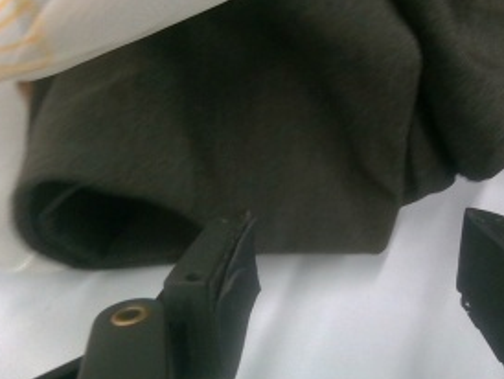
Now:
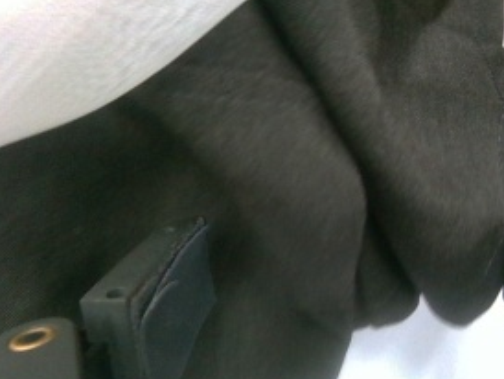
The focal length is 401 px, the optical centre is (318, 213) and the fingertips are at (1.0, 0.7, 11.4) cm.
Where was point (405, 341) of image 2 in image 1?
[447, 214]
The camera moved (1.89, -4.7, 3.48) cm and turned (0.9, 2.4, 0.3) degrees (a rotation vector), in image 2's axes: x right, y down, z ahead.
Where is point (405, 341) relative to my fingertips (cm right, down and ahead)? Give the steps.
Match in image 1: (447, 214)
Lens distortion: small
With the camera's turn undone = (447, 214) rotated by (-0.9, -2.4, -0.3) degrees = (429, 220)
Parallax in y = 220 - 341 = -121 px
Pixels from centre = 220 - 213 = 7 px
Depth = (focal length * move down - pixels from centre * move ahead) / parallax = (401 * (-4.7) - 7 * 3.48) / (-121) = (-1884.7 - 24.36) / (-121) = -1909.06 / (-121) = 15.8 cm
Right of the camera = (x - centre x) * depth / focal length = (405 - 318) * 15.8 / 401 = 3.4 cm
Down from the camera = (y - centre y) * depth / focal length = (341 - 213) * 15.8 / 401 = 5.0 cm
Offset = (right, down, depth) - fingertips = (3.4, 5.0, 15.8) - (1.0, 0.7, 11.4) = (2.4, 4.3, 4.4) cm
Between the fingers? no
